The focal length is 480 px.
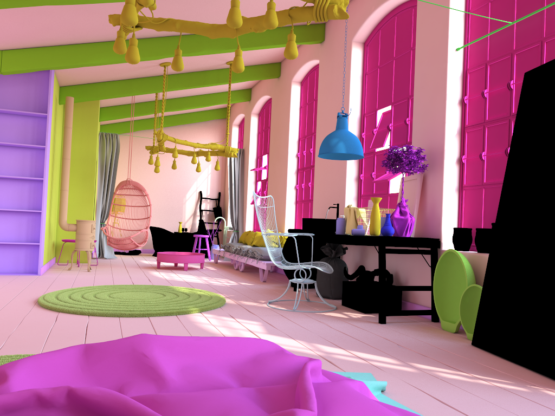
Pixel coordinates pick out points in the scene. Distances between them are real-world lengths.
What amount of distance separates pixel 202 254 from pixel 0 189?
3421 mm

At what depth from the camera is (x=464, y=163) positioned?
189 inches

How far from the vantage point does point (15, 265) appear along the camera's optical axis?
7.03 m

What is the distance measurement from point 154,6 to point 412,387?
9.87ft

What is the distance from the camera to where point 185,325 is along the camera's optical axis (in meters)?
3.99

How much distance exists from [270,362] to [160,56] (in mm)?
6016

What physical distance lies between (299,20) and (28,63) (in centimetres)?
442

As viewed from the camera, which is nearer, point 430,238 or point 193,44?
point 430,238

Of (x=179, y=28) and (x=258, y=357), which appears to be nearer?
(x=258, y=357)

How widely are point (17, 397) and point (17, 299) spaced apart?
440 cm

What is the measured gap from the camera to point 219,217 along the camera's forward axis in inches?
490

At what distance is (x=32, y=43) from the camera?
607cm

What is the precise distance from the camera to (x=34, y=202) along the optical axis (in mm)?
7123

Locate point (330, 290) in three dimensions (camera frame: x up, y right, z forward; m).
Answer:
(-0.94, 0.65, 5.88)

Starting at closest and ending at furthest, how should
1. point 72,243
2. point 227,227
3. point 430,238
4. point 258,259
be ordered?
point 430,238 < point 258,259 < point 72,243 < point 227,227

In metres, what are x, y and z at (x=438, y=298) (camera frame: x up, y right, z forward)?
(-0.78, 1.49, 4.45)

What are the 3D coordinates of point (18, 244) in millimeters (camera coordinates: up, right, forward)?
(-455, -3794, 7047)

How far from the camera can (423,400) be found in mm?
2474

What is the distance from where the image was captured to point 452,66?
15.8 ft

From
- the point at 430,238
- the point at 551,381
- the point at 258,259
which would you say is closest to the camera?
the point at 551,381

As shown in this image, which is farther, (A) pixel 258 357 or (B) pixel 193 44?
(B) pixel 193 44

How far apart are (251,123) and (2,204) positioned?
5.91 m

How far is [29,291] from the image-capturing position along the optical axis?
5467 mm
